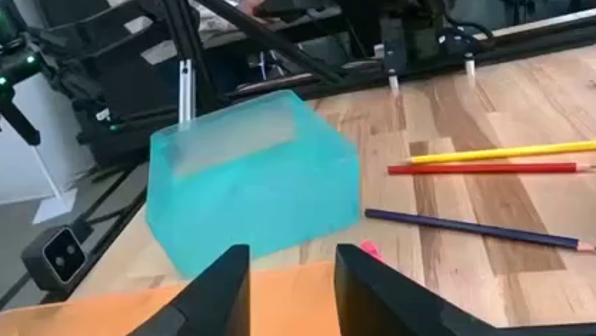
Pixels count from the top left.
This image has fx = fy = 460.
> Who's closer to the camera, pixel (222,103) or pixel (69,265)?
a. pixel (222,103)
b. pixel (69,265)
b
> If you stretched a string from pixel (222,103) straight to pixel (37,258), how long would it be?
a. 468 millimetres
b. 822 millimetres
a
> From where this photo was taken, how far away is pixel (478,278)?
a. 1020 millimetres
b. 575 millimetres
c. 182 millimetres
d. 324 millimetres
d
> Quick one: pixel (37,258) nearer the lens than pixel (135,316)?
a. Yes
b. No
b
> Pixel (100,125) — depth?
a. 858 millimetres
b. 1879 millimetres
a
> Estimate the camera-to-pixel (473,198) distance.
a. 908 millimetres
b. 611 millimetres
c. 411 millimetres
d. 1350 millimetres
c
